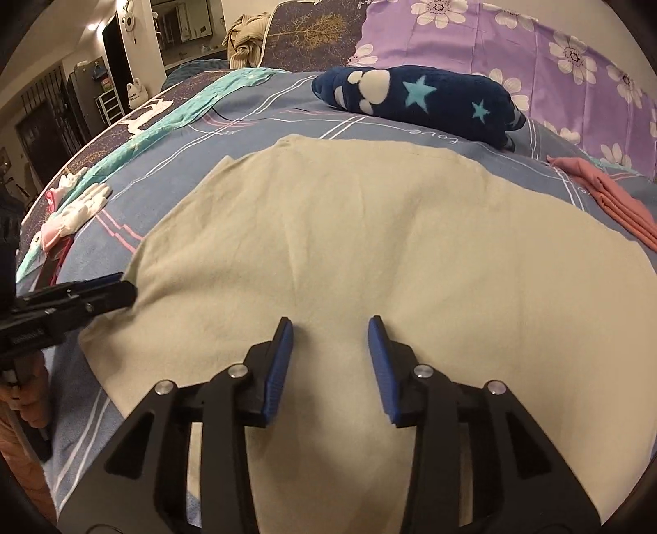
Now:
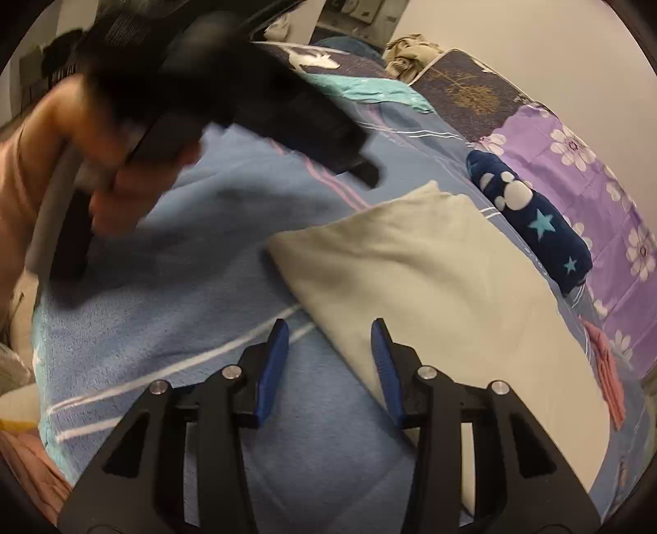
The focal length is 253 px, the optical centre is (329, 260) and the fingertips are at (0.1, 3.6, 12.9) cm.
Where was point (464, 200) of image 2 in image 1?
[292, 140]
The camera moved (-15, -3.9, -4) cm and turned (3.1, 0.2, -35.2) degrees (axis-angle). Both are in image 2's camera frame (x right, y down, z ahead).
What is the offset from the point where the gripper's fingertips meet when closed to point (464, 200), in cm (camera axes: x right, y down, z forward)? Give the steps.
Match in image 1: (292, 140)
Lens distortion: too large to triangulate
Depth ≈ 28.4 cm
Right of the camera ≈ 17.3 cm
Down from the camera ≈ -7.7 cm
Offset = (right, down, depth) - fingertips = (17.3, -7.7, 28.4) - (0.1, 3.6, 12.9) = (17.2, -11.3, 15.5) cm
Between the fingers? no
